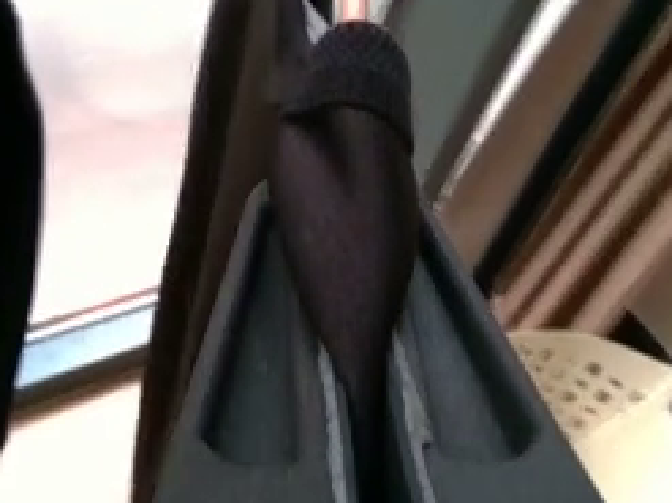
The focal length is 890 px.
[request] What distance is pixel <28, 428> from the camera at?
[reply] Depth: 1.242 metres.
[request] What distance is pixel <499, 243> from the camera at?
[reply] Depth: 1.279 metres.
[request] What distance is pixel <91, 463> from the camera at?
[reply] Depth: 1.244 metres.
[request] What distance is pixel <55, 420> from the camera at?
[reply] Depth: 1.265 metres.
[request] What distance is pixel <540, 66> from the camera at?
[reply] Depth: 1.085 metres.
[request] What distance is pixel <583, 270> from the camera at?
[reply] Depth: 1.279 metres.
